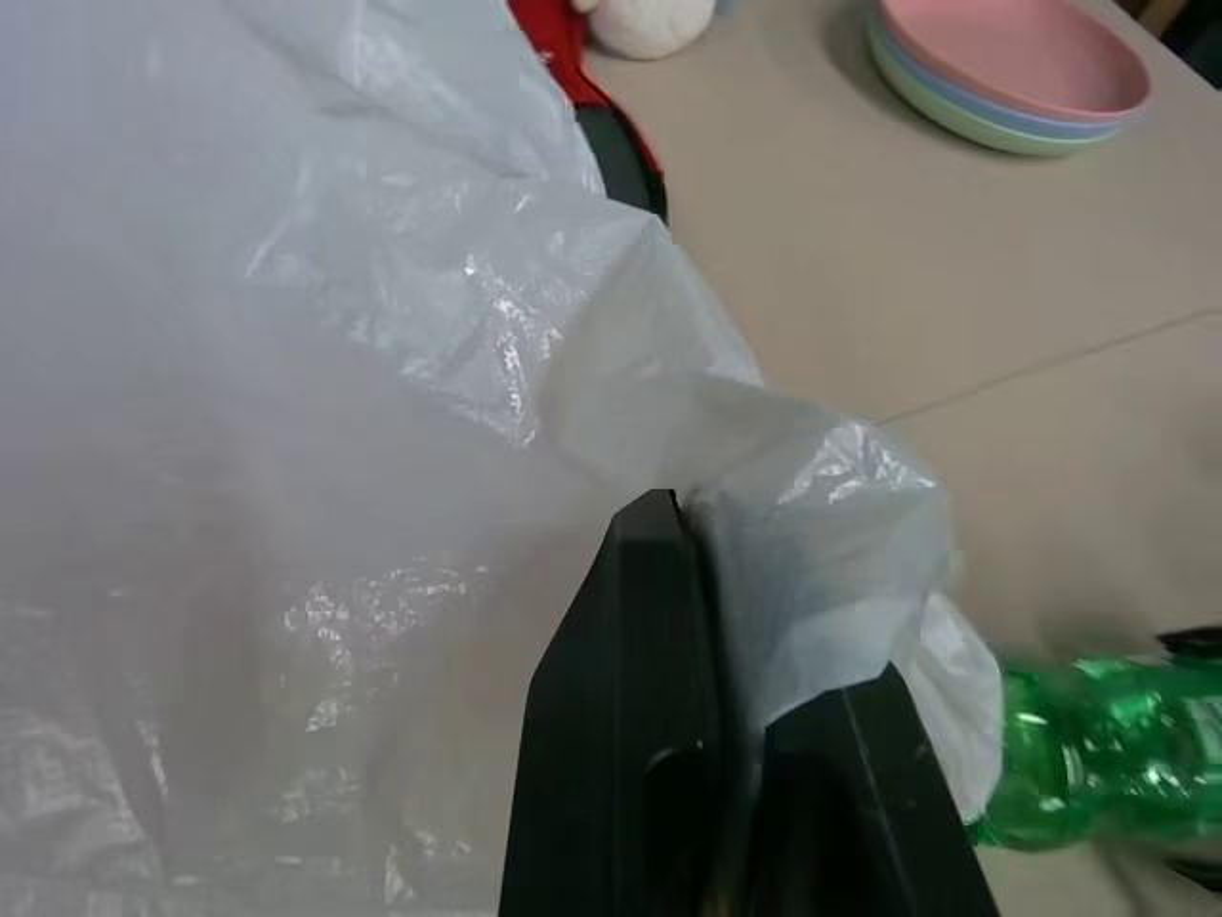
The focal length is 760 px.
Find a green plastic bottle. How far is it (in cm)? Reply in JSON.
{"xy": [1114, 740], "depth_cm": 24.7}
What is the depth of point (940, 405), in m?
0.368
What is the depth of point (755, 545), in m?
0.074
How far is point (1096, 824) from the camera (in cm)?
24.2
